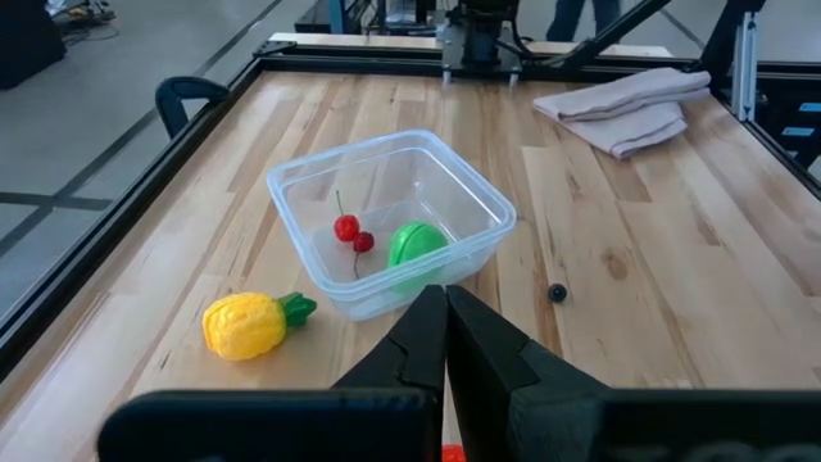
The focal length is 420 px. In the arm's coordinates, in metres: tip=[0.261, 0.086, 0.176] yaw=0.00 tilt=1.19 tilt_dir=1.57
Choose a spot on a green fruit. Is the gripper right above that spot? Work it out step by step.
Green fruit: at (417, 244)
Going straight down, the gripper lands: below the image
Offset right in the image ≈ -0.009 m
Offset up in the image ≈ 0.180 m
Image right, in the arm's axes = (cos(yaw), sin(yaw)) = (cos(0.00), sin(0.00)) = (1.000, 0.000)
Image up, in the arm's axes = (-sin(yaw), cos(yaw)) = (0.000, 1.000)
Move = offset right × image right + offset up × image up = -0.009 × (1.000, 0.000) + 0.180 × (0.000, 1.000) = (-0.009, 0.180) m
Target = tip + move = (0.261, 0.086) + (-0.009, 0.180) = (0.252, 0.266) m
Distance to move = √((-0.009)² + 0.180²) = 0.180 m
Lined up (within 0.02 m)? 0.180 ≥ 0.02, so no
